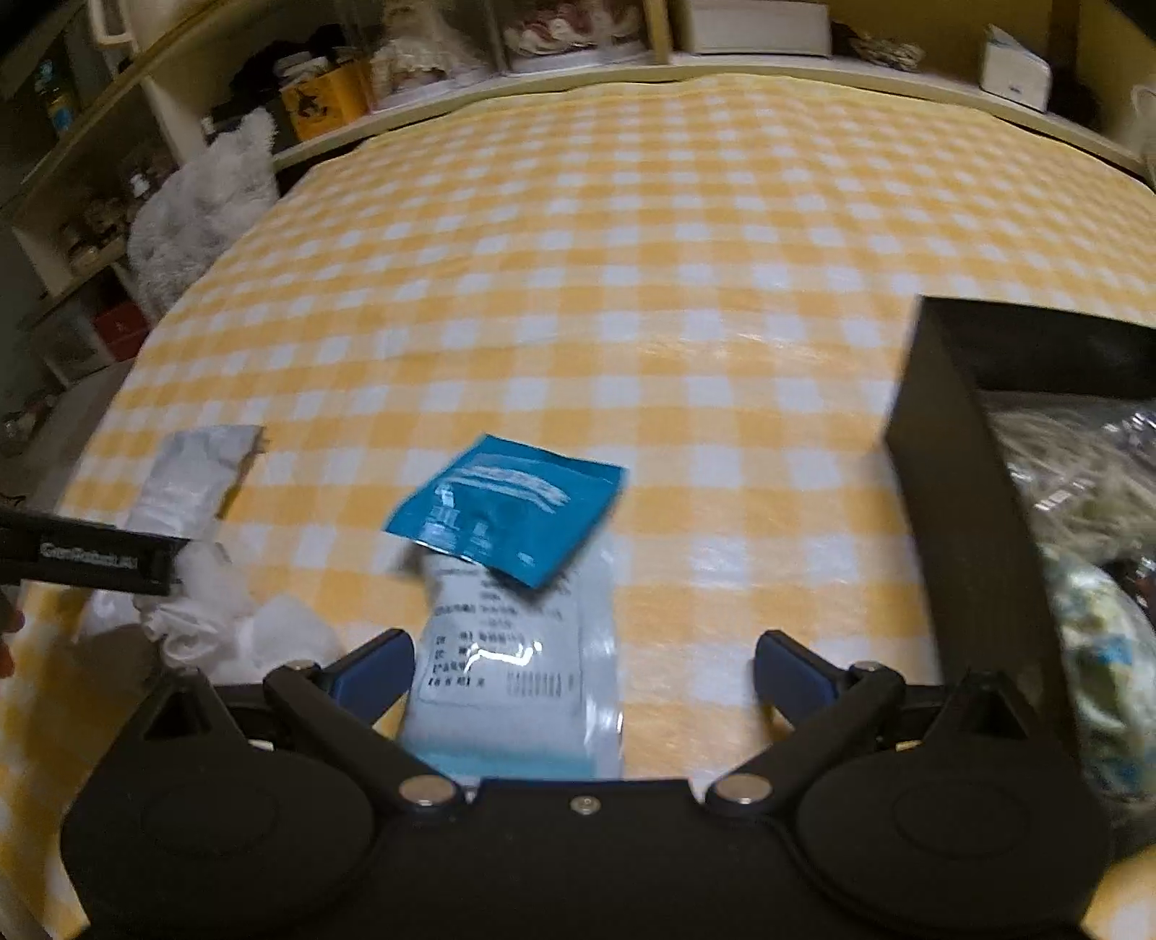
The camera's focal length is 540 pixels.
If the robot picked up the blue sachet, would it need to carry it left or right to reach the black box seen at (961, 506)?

right

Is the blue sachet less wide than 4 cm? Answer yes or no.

no

